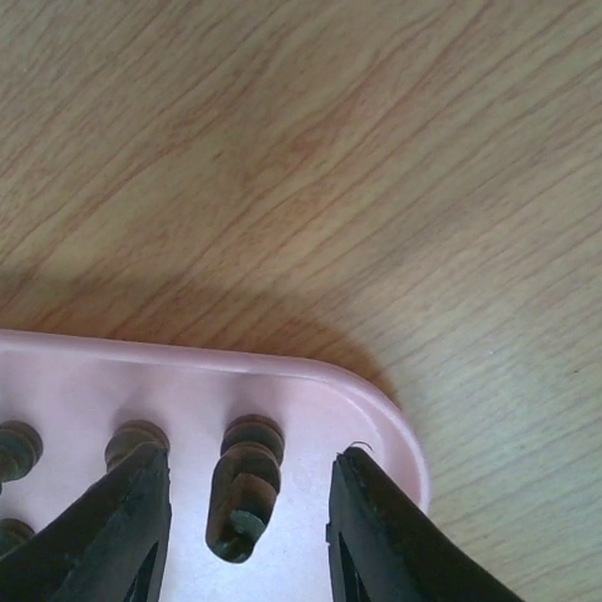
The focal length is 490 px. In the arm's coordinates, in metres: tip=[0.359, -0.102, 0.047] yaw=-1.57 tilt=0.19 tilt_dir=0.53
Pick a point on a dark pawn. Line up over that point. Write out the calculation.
Dark pawn: at (10, 454)
Going straight down, the gripper lands at: (268, 393)
Gap right in the picture ≈ -0.068 m
Gap up in the picture ≈ -0.017 m
Picture right, in the arm's axes = (cos(yaw), sin(yaw)) = (cos(-1.57), sin(-1.57)) = (0.001, -1.000)
Picture up, in the arm's axes = (-sin(yaw), cos(yaw)) = (1.000, 0.001)
Move = gap right × picture right + gap up × picture up = -0.068 × (0.001, -1.000) + (-0.017) × (1.000, 0.001) = (-0.017, 0.068) m
New position = tip + move = (0.359, -0.102) + (-0.017, 0.068) = (0.342, -0.034) m
Length of the move = √((-0.017)² + 0.068²) = 0.070 m
Already lined up (within 0.02 m)? 0.070 ≥ 0.02, so no
